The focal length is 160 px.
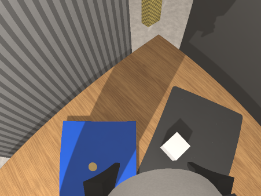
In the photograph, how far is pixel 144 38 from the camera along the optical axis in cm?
180.5

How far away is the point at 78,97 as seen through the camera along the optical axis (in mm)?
513

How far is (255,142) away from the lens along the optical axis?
0.415m

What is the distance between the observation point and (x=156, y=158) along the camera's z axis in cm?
42.6

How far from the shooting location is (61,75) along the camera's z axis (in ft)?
2.161

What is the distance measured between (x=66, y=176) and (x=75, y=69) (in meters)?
0.464

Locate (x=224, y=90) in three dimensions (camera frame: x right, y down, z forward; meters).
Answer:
(0.321, -0.028, 0.495)

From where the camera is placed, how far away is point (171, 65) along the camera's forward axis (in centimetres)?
54.0

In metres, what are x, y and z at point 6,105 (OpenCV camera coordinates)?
(-0.491, 0.027, 0.516)

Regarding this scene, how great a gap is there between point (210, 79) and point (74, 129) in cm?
46.8

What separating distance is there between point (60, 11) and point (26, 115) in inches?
18.97

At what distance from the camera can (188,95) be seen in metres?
0.494

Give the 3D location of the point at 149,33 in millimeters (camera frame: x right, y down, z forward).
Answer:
(223, -765, 1837)

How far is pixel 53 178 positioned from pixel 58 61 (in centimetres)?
42.6

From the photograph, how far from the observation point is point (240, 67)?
2.055 feet

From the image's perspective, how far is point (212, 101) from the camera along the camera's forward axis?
1.581 feet
